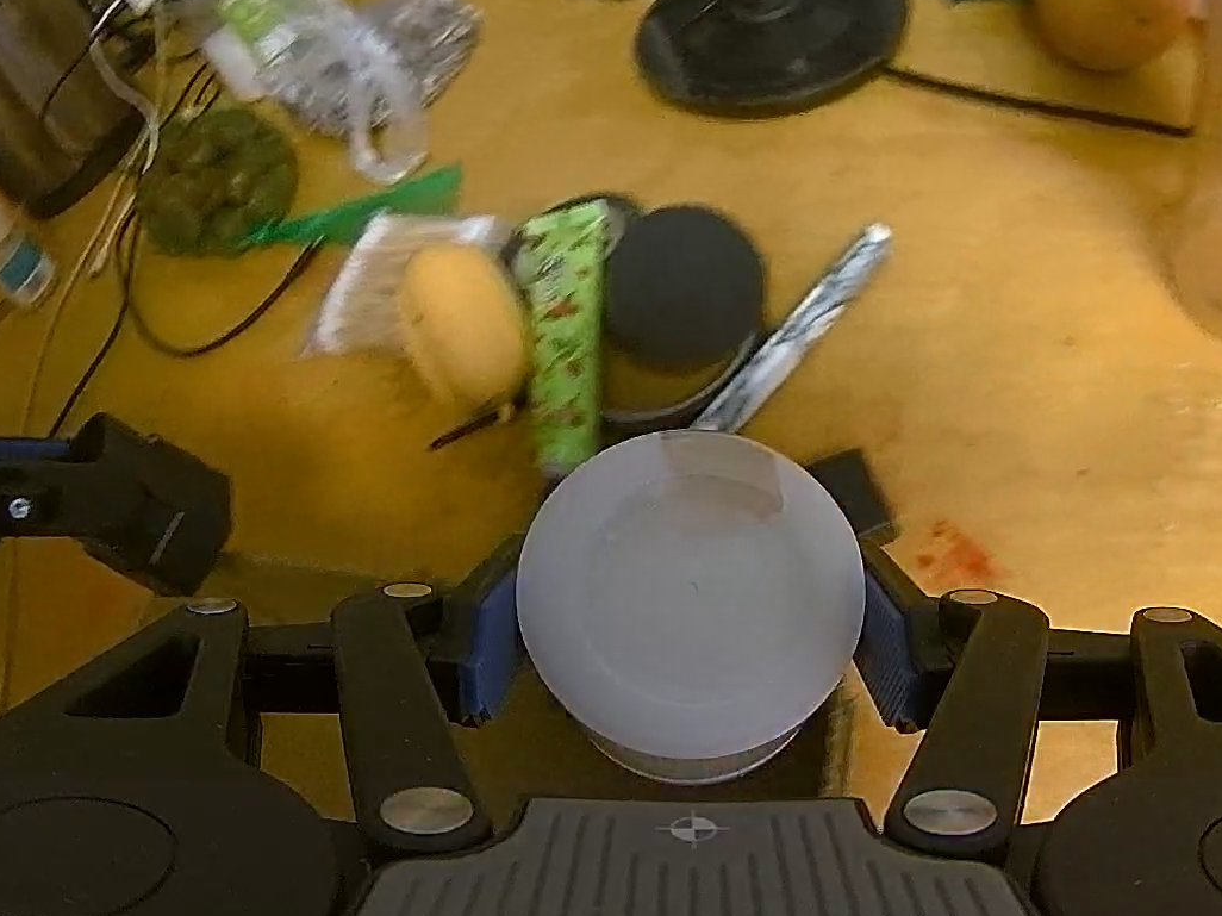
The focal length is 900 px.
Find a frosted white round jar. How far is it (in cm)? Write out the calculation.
Position in the image: (692, 612)
Endpoints: (565, 709), (819, 483)
Apparent size = sqrt((819 - 565)^2 + (709 - 483)^2) = 340 px
Real size: about 4.7 cm
Depth = focal length * real size / apparent size = 900 * 4.7 / 340 = 12.4 cm
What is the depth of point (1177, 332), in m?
0.307
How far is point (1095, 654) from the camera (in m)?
0.087
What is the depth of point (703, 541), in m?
0.122
